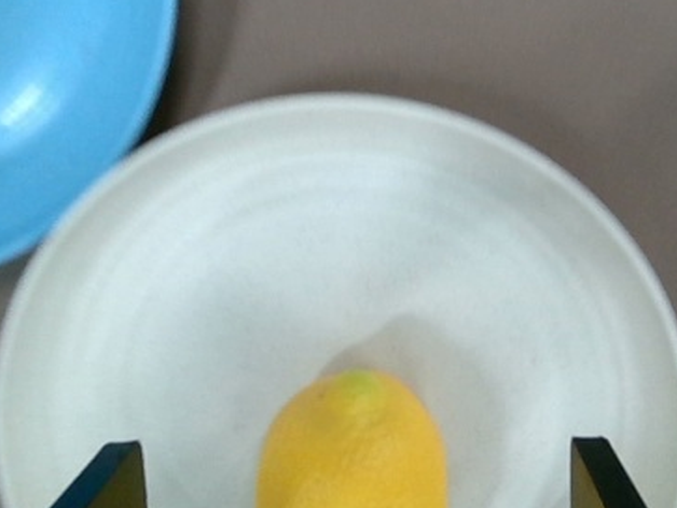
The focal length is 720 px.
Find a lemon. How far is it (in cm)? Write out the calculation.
Location: (355, 495)
Edge pixels: (256, 501), (448, 501)
Span in pixels = 448 - 256 = 192 px
Real span ≈ 5.6 cm
Distance = focal length · real span / span in pixels = 720 · 5.6 / 192 = 21.0 cm
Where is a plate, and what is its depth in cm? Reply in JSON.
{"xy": [364, 223], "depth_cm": 24.1}
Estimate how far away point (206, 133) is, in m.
0.217
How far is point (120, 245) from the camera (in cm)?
23.5
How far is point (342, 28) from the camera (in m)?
0.239
